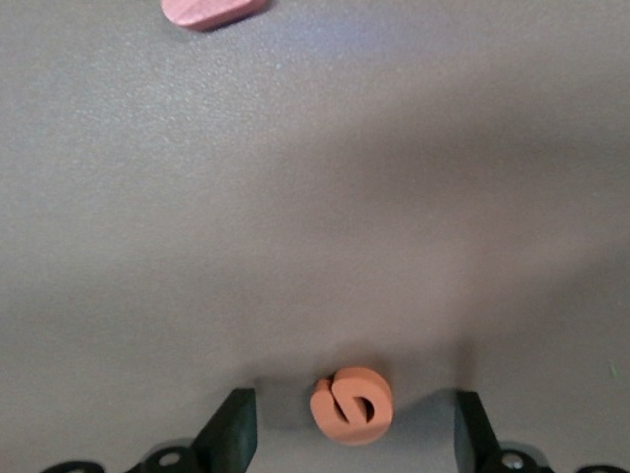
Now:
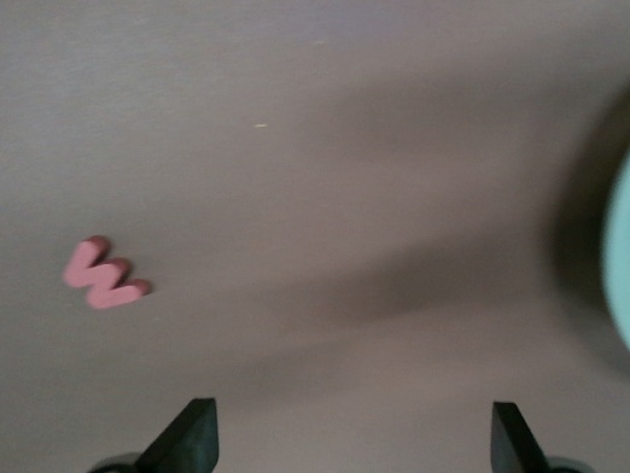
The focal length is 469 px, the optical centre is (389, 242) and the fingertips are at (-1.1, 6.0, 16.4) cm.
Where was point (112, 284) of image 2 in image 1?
out of view
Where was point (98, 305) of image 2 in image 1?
[181, 15]
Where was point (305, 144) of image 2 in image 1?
out of view
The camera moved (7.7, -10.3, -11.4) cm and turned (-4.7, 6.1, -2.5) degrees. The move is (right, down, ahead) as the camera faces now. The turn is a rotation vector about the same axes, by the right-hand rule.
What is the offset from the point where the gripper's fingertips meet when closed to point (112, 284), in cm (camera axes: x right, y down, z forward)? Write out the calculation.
Match in image 1: out of view, so can't triangulate
Depth ≈ 22.0 cm
Right of the camera = (x - centre x) × depth / focal length = (112 - 389) × 22.0 / 469 = -13.0 cm
Down from the camera = (y - centre y) × depth / focal length = (284 - 242) × 22.0 / 469 = 2.0 cm
From the fingertips = (right, down, depth) - fingertips = (-13.0, 2.0, 22.0) - (-1.1, 6.0, 16.4) = (-11.9, -4.0, 5.6) cm
If I closed now, would that point be between the fingertips? no
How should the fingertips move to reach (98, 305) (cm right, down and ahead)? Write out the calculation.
Match in image 1: (181, 15)
Lens distortion: small
Corrected for the turn = (181, 15) rotated by (4.7, -6.1, 2.5) degrees = (119, -60)
Disparity in y = -60 - 305 = -365 px
Pixels from centre = -60 - 242 = -302 px
Depth = (focal length × move down - pixels from centre × move ahead) / disparity = (469 × (-10.3) - (-302) × (-11.4)) / (-365) = (-4830.7 - 3442.8) / (-365) = -8273.5 / (-365) = 22.7 cm
Right of the camera ≈ -14.3 cm
Down from the camera ≈ 3.1 cm
From the fingertips = (right, down, depth) - fingertips = (-14.3, 3.1, 22.7) - (-1.1, 6.0, 16.4) = (-13.2, -2.9, 6.3) cm
If I closed now, would that point be between the fingertips? no
